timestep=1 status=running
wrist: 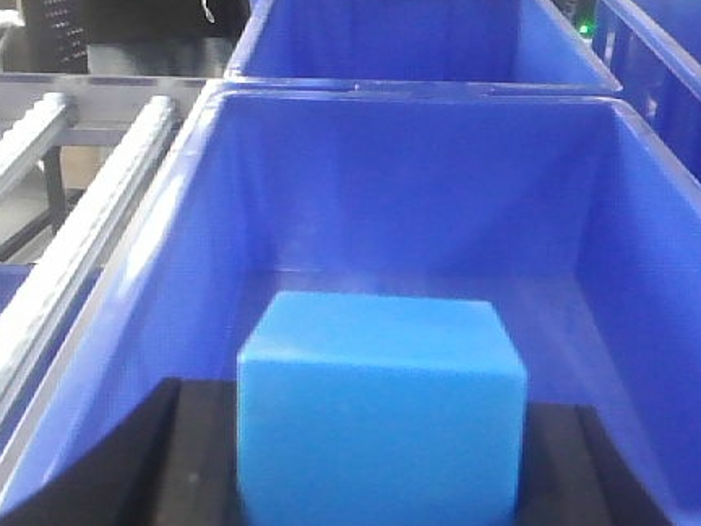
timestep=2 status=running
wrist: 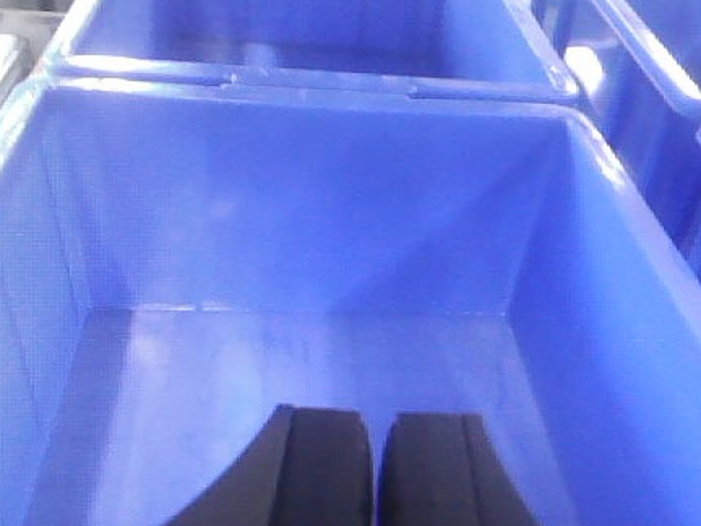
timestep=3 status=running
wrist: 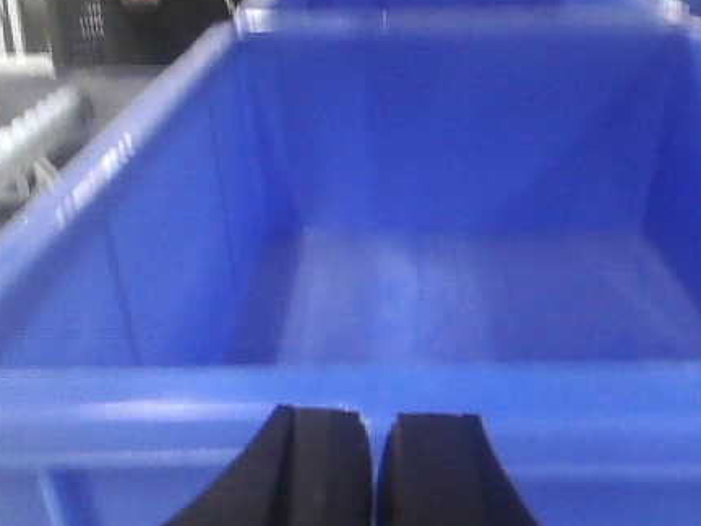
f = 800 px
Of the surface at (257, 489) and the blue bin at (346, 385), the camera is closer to the surface at (257, 489).
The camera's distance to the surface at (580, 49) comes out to 58 cm.
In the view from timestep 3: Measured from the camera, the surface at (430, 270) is 59 cm away.
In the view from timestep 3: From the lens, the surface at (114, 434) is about 18 cm away.
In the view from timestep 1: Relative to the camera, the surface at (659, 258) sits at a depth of 55 cm.
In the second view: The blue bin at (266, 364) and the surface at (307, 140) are 15 cm apart.
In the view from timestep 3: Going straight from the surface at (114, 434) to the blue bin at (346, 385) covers 5 cm.
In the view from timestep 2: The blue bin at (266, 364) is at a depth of 53 cm.
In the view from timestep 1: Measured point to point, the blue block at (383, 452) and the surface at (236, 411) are 2 cm apart.
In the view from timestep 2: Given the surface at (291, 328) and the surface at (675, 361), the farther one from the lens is the surface at (291, 328).
